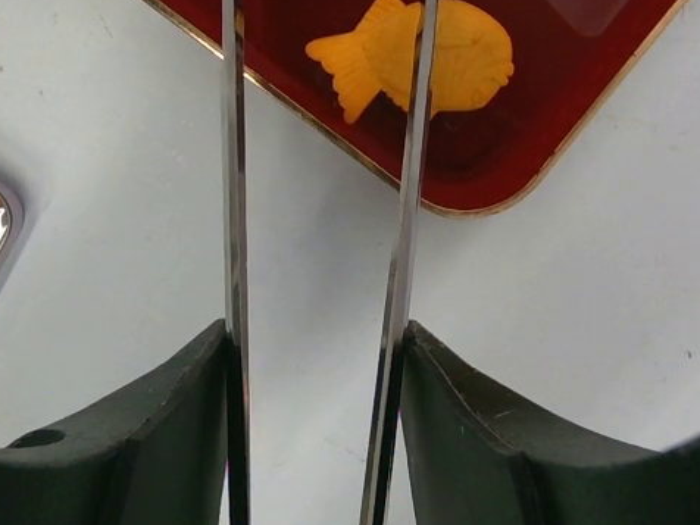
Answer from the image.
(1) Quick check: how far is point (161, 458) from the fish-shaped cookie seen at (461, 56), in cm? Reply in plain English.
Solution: About 14.5 cm apart.
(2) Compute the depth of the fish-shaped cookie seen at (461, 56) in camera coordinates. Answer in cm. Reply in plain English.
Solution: That's 17.6 cm.
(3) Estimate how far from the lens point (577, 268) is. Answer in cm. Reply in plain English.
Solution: Roughly 22.0 cm from the viewpoint.
